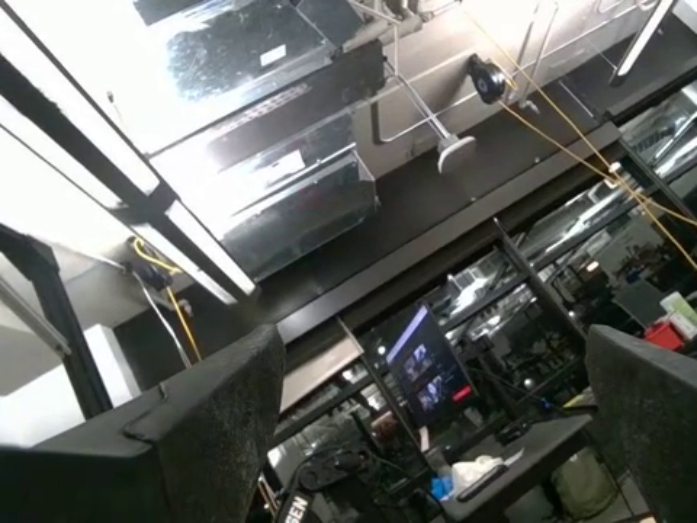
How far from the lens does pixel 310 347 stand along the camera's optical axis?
360.4 centimetres

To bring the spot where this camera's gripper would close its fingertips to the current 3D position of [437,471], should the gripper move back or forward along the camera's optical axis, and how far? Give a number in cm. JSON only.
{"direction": "forward", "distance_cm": 133.6}

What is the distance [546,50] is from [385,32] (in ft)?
6.08

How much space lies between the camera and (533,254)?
12.480ft

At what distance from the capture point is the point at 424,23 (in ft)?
8.63

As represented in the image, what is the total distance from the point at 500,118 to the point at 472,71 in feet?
2.04

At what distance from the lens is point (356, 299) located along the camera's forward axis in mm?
3513

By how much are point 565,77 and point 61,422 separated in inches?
186.99

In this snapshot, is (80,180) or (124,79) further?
(124,79)

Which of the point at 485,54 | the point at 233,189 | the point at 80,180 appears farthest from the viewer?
the point at 485,54

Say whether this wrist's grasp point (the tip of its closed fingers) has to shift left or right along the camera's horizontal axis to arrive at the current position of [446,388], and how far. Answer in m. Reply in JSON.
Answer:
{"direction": "right", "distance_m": 0.275}

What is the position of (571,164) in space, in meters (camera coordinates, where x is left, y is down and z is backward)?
(-1.785, -0.774, -3.584)

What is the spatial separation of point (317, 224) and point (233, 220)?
733 mm

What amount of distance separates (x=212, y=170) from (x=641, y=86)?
3655mm

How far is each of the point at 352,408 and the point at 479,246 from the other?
1592 mm

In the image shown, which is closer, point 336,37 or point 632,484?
point 336,37

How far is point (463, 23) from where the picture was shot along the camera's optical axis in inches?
114.87

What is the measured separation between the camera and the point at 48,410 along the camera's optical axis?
3.49m

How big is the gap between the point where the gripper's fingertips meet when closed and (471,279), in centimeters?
366.8

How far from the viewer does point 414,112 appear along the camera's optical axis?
3.54m

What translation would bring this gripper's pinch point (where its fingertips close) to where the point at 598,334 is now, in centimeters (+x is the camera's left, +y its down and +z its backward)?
(-3.2, -0.3, 1.1)

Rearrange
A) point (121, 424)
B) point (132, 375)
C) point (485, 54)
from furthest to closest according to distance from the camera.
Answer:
point (132, 375) > point (485, 54) > point (121, 424)

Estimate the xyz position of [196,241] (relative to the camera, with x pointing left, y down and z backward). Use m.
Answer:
(0.661, -0.086, -2.151)

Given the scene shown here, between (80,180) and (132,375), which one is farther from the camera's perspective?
(132,375)

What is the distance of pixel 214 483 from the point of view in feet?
0.25

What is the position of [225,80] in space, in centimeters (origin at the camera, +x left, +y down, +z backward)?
(49.3, -73.6, -196.9)

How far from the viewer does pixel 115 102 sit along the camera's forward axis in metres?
1.87
